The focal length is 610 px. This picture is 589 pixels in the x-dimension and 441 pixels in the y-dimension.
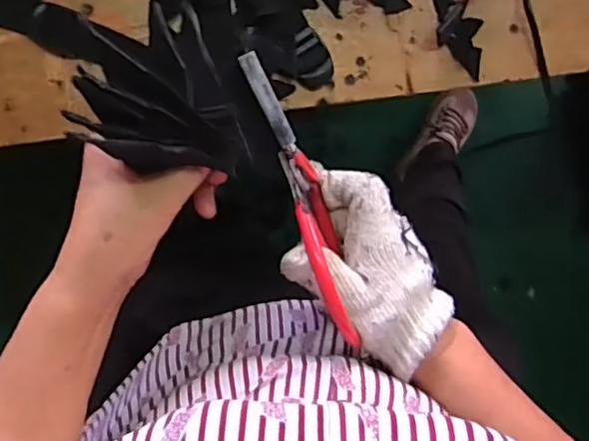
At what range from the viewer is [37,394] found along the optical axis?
0.342 m

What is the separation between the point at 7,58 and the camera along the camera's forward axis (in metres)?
0.446

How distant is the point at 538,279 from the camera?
47.60 inches

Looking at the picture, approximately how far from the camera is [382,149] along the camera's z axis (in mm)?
1206

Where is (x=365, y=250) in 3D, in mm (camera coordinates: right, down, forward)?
(45, 19, 388)

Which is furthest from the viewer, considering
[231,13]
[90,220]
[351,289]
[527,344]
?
[527,344]

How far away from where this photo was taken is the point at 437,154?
1.101 m

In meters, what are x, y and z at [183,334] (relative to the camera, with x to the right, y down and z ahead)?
(-0.086, 0.089, 0.472)

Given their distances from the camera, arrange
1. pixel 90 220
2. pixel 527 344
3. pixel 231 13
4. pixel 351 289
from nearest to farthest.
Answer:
pixel 90 220 → pixel 351 289 → pixel 231 13 → pixel 527 344

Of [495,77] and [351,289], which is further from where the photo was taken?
[495,77]

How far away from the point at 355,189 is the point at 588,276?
3.208ft

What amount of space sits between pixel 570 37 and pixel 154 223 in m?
0.359

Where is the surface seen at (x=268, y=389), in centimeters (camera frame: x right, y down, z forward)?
(-1.6, 10.1, 36.2)

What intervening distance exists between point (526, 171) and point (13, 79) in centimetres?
101.9

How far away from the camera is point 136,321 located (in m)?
0.497

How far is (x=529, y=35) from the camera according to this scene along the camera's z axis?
0.477m

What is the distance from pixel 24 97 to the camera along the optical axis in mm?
446

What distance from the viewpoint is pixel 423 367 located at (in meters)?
0.396

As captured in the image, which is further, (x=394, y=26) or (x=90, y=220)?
(x=394, y=26)

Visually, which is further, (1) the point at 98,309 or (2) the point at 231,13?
(2) the point at 231,13

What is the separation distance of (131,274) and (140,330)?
144 millimetres

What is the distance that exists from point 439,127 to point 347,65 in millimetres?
697
